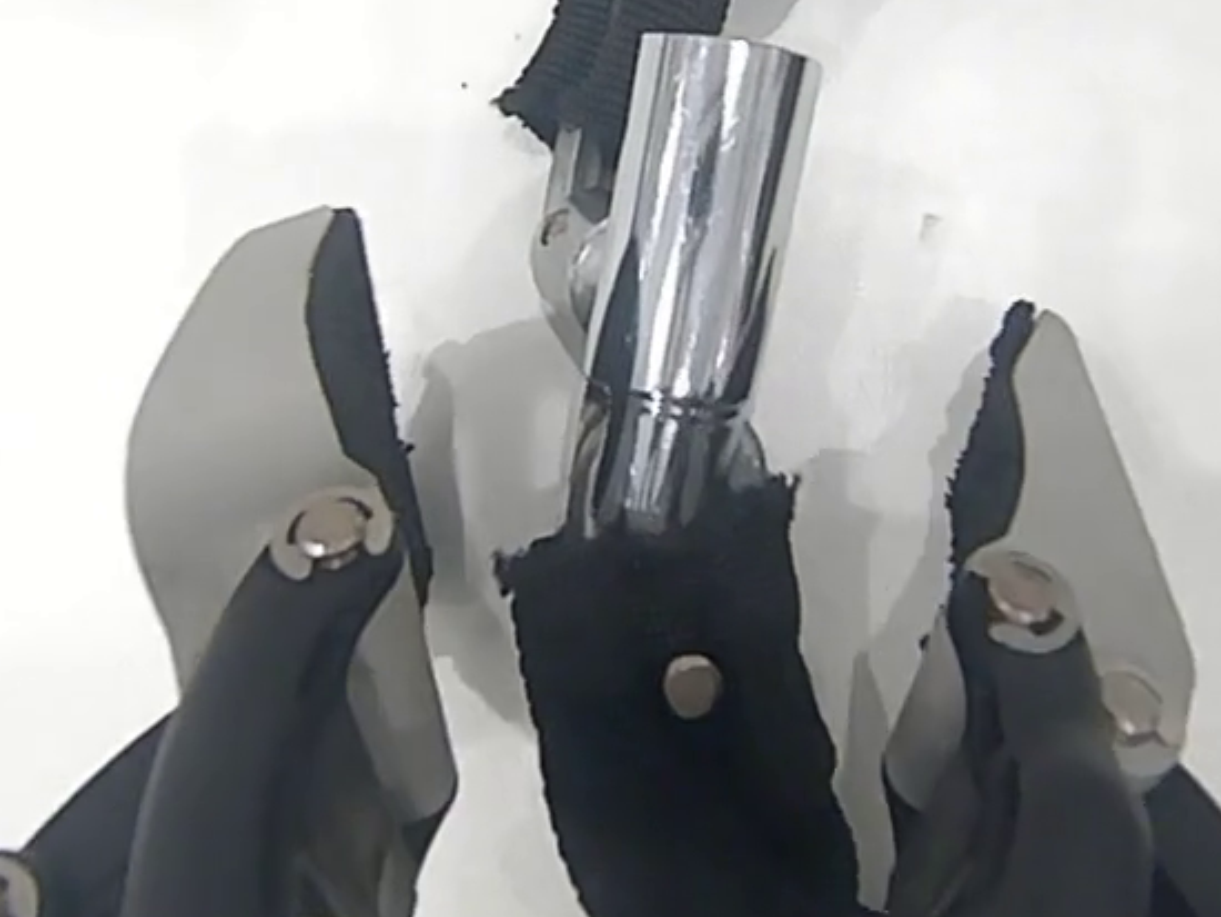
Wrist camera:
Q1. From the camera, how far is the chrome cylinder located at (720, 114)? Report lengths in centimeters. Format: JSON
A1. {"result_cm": 10}

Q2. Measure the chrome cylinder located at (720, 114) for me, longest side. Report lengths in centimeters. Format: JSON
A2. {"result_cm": 5}

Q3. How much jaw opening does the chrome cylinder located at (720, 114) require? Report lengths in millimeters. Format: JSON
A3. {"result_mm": 18}

